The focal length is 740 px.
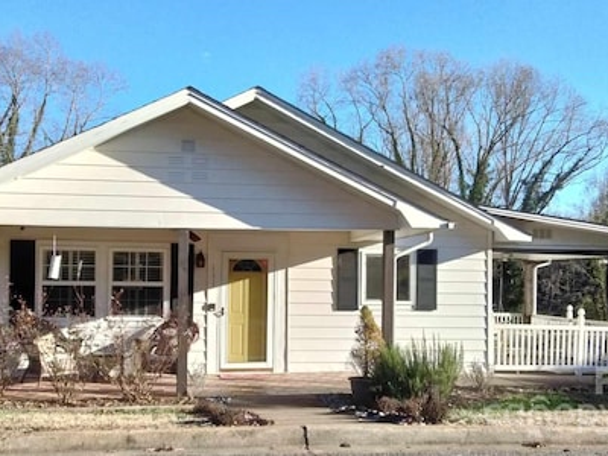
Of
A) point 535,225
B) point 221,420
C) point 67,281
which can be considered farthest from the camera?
point 535,225

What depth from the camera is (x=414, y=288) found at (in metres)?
12.4

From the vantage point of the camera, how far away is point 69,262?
11095mm

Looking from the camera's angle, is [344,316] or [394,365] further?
[344,316]

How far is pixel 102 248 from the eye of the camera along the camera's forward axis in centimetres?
1117

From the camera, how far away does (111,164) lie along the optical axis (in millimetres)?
8929

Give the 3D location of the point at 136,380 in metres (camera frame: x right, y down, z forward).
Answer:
(-1.99, 1.81, 8.64)

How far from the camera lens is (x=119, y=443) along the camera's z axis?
696 cm

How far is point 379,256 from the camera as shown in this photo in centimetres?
1245

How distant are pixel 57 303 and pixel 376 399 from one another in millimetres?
5294

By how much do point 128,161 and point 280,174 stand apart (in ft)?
6.25

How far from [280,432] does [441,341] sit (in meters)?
5.54

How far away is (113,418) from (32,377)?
343 centimetres

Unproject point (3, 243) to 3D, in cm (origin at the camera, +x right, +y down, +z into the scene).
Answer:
(-446, 24, 1076)

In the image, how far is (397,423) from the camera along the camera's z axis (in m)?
7.87

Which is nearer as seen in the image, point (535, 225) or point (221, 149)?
point (221, 149)

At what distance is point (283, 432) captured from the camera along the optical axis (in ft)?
24.1

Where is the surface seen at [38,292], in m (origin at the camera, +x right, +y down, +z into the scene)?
(-3.97, 0.97, 10.86)

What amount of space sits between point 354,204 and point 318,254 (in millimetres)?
2705

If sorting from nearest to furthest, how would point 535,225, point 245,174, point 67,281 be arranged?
point 245,174 < point 67,281 < point 535,225

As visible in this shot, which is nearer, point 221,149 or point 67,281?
point 221,149

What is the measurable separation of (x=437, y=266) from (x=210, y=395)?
4.81 m

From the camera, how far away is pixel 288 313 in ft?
39.3
